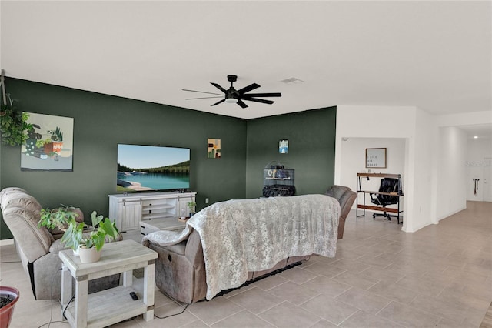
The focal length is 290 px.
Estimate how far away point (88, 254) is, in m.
2.195
